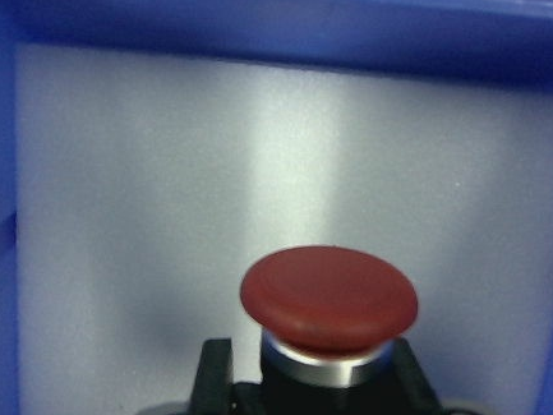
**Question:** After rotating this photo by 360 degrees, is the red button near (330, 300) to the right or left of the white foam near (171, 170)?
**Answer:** Right

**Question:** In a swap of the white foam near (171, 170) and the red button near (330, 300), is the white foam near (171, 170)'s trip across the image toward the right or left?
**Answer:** Right

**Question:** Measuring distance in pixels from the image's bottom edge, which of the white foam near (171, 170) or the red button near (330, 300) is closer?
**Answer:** The red button

